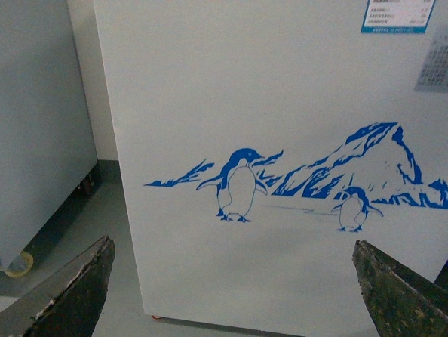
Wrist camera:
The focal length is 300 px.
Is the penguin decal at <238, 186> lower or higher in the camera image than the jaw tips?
Higher
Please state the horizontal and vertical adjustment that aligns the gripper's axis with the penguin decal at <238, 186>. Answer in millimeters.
Right 39mm, then down 151mm
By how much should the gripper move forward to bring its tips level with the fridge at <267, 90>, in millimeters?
297mm
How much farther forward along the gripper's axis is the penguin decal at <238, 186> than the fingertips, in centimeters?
30.3cm
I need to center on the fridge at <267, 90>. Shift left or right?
Right
